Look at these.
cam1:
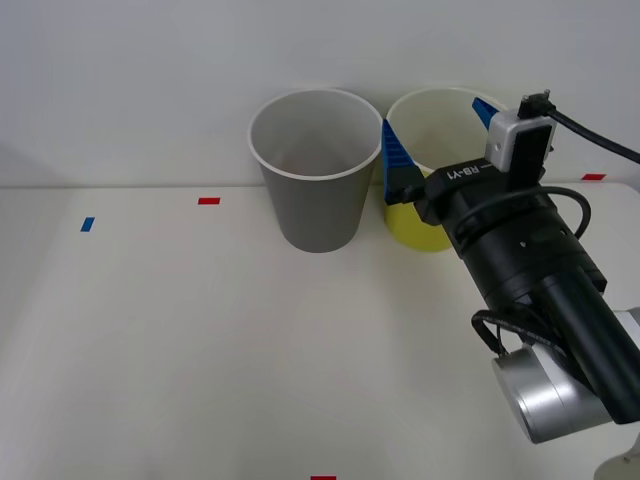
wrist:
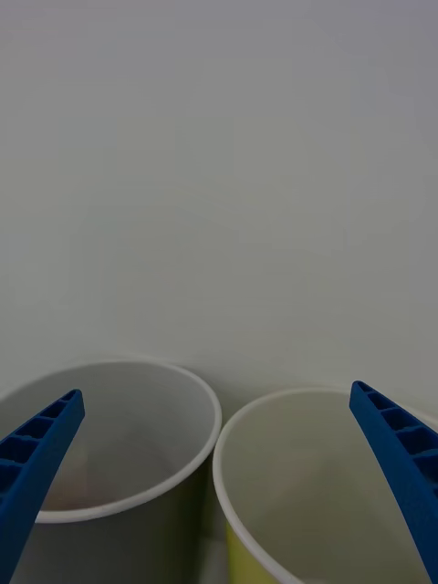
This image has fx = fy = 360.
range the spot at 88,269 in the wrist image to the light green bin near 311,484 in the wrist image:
32.1 cm
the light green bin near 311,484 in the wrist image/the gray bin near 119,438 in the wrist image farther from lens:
the gray bin
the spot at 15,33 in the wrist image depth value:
35.8 cm
